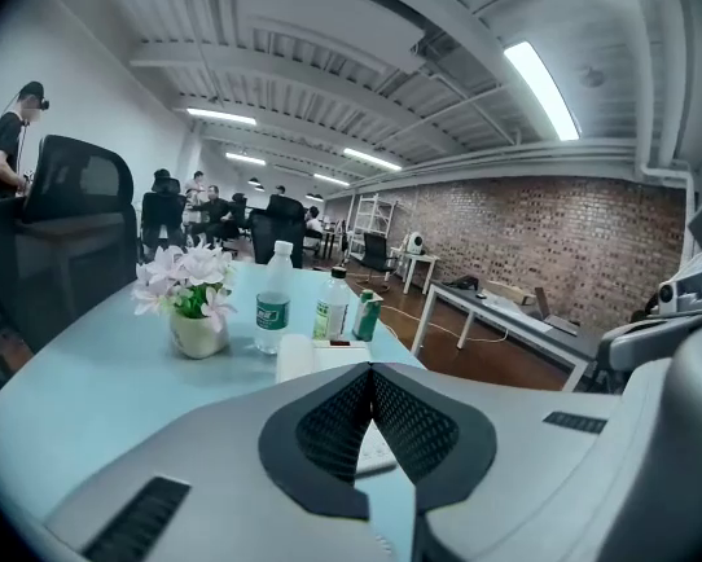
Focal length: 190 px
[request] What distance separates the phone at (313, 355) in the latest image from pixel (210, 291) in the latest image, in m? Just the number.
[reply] 0.20
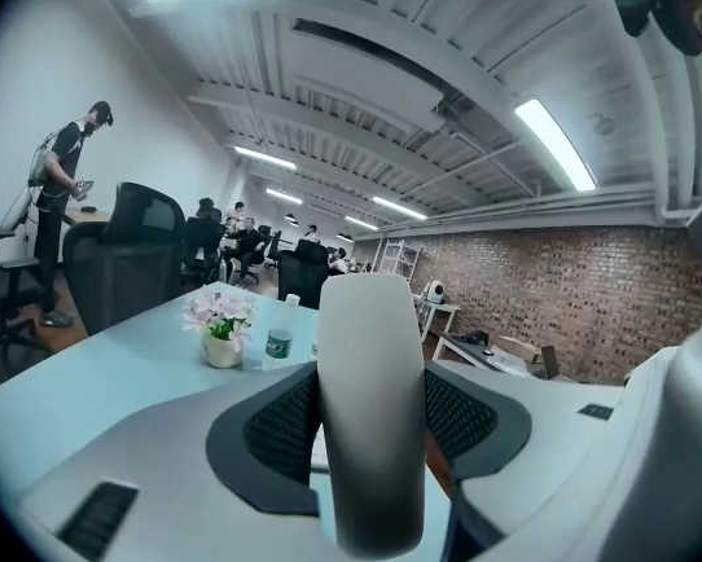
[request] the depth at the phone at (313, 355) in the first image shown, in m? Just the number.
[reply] 0.31
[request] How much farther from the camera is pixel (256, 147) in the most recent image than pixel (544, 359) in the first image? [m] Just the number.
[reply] 1.50
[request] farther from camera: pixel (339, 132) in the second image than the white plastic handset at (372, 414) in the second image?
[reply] Yes.
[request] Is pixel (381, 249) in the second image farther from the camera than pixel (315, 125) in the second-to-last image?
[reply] Yes.
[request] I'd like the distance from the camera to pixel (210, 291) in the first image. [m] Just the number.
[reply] 0.29
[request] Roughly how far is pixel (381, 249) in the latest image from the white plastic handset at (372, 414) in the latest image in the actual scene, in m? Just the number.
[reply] 5.74
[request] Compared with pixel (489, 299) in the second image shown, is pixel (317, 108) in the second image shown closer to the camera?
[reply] Yes.
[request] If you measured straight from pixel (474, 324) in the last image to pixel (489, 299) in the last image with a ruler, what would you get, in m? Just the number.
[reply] 0.52
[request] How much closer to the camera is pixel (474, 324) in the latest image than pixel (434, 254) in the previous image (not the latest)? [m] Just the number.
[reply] 0.68
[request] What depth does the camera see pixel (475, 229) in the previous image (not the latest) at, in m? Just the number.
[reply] 2.98
